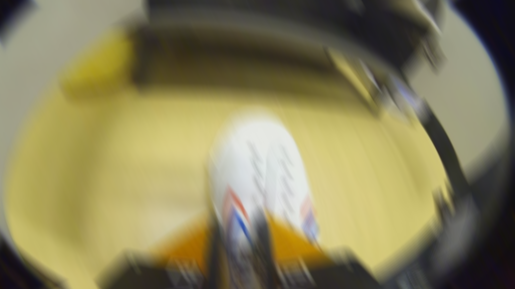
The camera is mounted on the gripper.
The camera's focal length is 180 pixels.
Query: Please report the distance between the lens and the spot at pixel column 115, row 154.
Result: 6.3 inches
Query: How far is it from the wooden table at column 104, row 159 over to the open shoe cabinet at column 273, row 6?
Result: 19.5 inches
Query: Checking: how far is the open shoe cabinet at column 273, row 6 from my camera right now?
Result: 12.6 inches
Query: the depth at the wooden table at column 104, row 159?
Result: 6.0 inches
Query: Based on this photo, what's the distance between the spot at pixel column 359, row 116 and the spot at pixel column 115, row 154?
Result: 16.5 inches
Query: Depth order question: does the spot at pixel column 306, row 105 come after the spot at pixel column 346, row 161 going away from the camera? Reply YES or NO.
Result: YES
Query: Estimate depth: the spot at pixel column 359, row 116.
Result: 12.9 inches
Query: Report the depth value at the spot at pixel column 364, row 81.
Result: 17.3 inches
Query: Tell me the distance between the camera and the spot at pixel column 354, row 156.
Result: 10.0 inches
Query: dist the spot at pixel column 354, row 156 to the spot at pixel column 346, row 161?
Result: 0.9 inches
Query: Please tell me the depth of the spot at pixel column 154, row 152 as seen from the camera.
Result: 7.0 inches
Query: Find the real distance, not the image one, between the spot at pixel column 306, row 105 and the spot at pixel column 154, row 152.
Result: 9.7 inches
